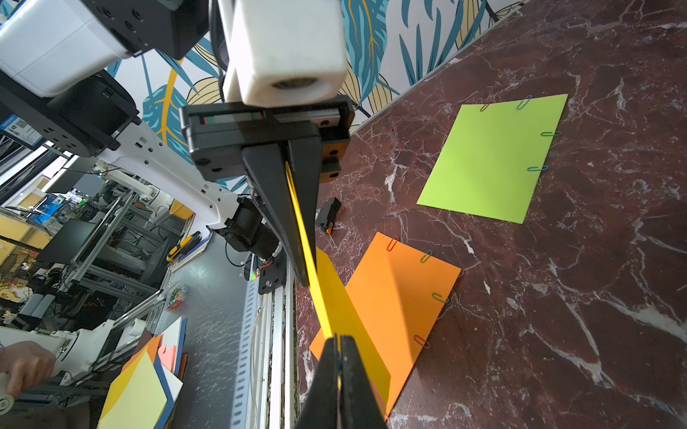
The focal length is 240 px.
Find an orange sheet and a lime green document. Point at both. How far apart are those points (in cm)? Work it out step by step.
Orange sheet: pixel (392, 285), depth ≈ 35.8 cm
Lime green document: pixel (480, 181), depth ≈ 36.4 cm
Gap in the image plane ≈ 19.8 cm
Depth gap = 36.4 − 35.8 = 0.6 cm
Straight-line distance = √(gap in the image plane² + depth gap²) = √(19.8² + 0.6²) = 19.8 cm
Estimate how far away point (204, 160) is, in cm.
13.3
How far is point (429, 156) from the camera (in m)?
0.45
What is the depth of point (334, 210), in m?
0.51
